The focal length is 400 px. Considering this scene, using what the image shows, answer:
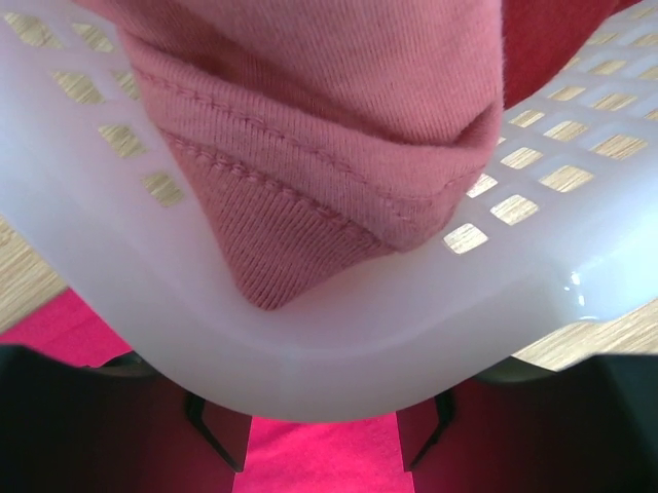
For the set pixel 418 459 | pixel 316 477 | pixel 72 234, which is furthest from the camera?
pixel 316 477

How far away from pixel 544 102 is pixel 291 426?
17.6 cm

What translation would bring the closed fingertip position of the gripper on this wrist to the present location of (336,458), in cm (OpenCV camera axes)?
(0.6, 8.7, 4.8)

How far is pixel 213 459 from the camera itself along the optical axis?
8.4cm

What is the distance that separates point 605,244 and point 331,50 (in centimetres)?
5.9

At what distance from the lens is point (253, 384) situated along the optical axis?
0.071 meters

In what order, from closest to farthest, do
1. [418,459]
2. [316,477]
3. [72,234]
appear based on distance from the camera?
[72,234]
[418,459]
[316,477]

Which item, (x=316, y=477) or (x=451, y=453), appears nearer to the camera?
(x=451, y=453)

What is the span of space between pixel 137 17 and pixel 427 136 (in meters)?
0.056

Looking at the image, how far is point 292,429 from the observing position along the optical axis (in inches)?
7.58

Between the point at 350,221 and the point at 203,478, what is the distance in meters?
0.061

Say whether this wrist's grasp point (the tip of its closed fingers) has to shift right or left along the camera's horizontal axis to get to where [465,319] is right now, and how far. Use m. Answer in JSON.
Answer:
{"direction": "right", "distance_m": 0.027}

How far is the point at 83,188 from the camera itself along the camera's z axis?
68 millimetres

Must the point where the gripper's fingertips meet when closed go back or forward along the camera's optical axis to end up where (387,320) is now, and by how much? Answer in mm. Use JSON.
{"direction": "back", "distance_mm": 74}

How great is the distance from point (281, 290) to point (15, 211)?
0.148ft

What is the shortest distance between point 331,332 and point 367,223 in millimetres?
22

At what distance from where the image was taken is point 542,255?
0.243 ft

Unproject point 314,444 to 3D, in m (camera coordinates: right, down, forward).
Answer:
(-0.008, 0.097, 0.195)

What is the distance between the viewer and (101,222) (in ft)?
0.221

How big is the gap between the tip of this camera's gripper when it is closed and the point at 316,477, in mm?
111

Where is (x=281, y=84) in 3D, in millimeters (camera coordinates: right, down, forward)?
(-9, -30, 74)

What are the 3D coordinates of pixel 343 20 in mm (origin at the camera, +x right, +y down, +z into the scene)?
(2, -37, 66)

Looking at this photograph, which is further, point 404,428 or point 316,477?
point 316,477

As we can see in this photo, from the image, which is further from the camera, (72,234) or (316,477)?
(316,477)

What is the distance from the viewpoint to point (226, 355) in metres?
0.071

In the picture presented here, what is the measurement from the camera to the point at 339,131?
0.240ft

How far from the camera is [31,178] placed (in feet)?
0.207
